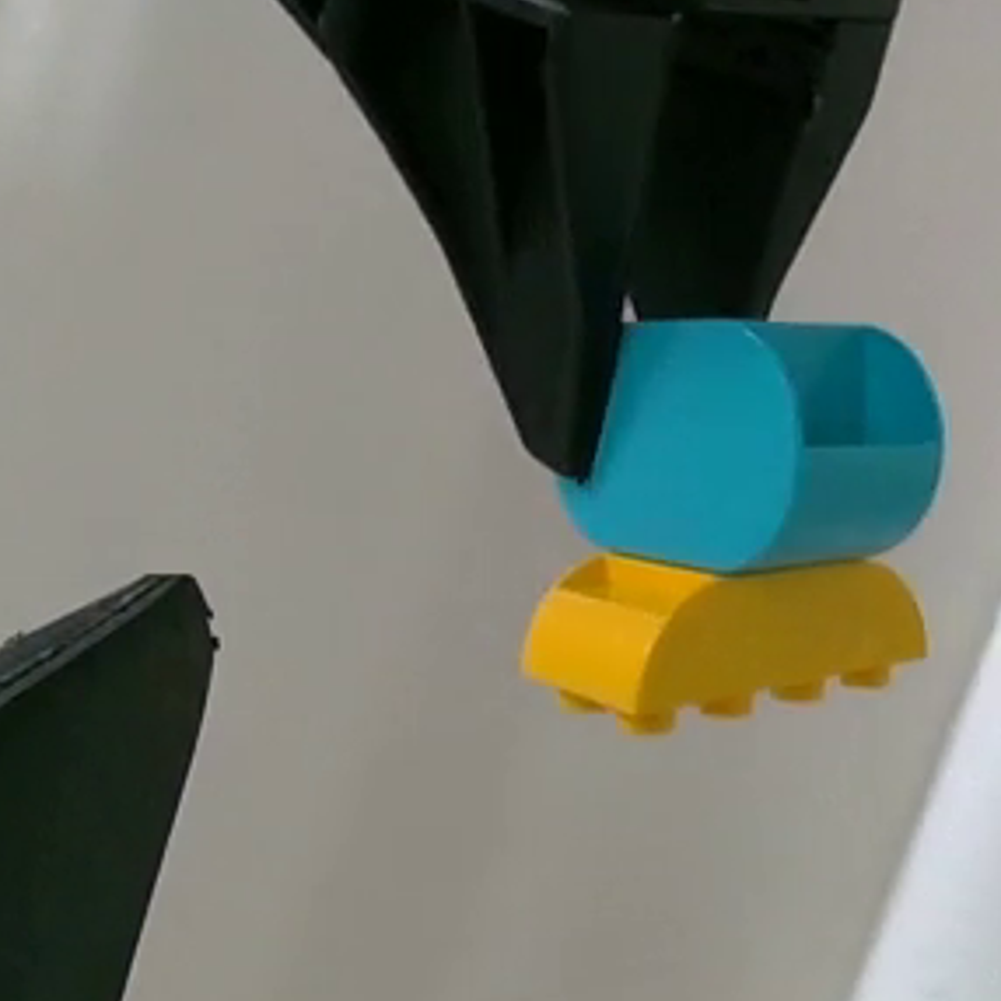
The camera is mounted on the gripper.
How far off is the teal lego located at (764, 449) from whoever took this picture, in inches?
7.8 in
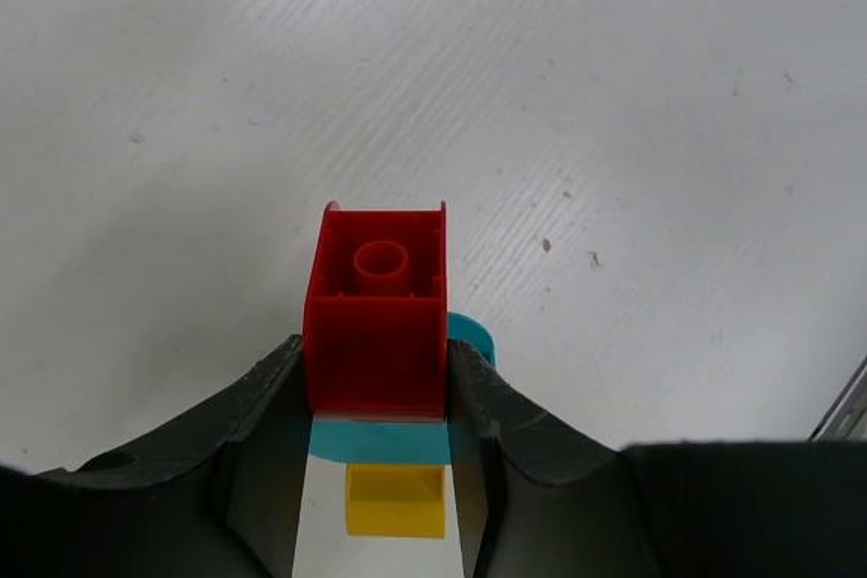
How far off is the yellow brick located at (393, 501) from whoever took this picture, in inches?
7.3 in
